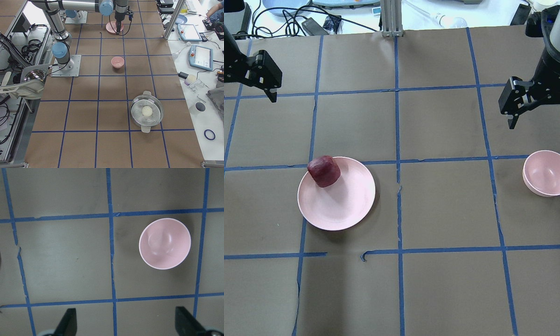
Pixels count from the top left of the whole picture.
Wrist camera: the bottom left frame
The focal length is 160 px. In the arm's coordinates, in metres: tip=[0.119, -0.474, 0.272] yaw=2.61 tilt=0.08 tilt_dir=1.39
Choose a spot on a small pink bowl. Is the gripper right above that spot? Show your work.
Small pink bowl: at (164, 243)
Spot straight below the gripper: (114, 255)
Offset right in the picture ≈ 0.131 m
Offset up in the picture ≈ 0.028 m
Picture right, in the arm's axes = (cos(yaw), sin(yaw)) = (cos(2.61), sin(2.61)) = (-0.862, 0.507)
Picture up, in the arm's axes = (-sin(yaw), cos(yaw)) = (-0.507, -0.862)
Move = offset right × picture right + offset up × picture up = 0.131 × (-0.862, 0.507) + 0.028 × (-0.507, -0.862) = (-0.127, 0.042) m
Goal = tip + move = (0.119, -0.474) + (-0.127, 0.042) = (-0.008, -0.432) m
Length of the move = √((-0.127)² + 0.042²) = 0.134 m
Lined up (within 0.02 m)? 0.134 ≥ 0.02, so no
